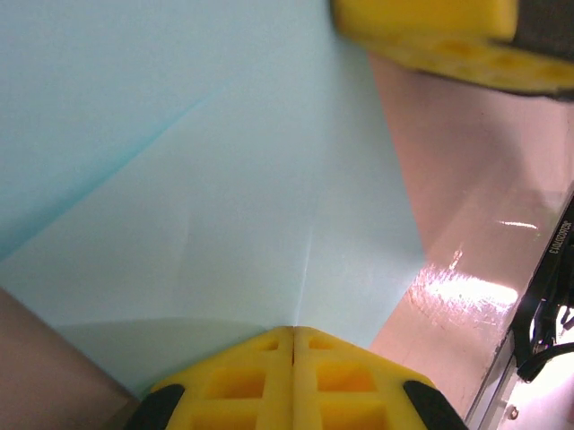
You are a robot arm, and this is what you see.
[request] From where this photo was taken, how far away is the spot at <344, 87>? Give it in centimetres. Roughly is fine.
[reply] Looks like 10 centimetres.
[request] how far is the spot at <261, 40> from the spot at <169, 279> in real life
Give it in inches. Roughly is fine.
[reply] It's about 2 inches.
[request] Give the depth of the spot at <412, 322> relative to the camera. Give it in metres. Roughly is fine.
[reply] That's 0.14 metres.
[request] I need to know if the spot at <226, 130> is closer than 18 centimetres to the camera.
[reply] yes
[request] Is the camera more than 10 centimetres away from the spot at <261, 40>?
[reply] no
